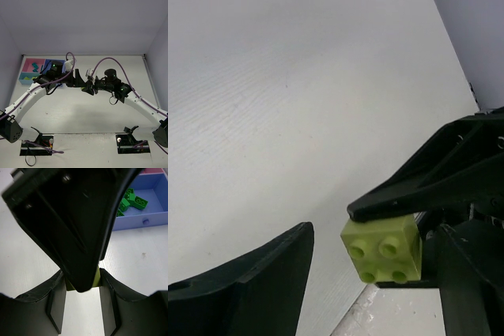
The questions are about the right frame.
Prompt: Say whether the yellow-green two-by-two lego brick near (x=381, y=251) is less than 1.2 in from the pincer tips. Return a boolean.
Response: True

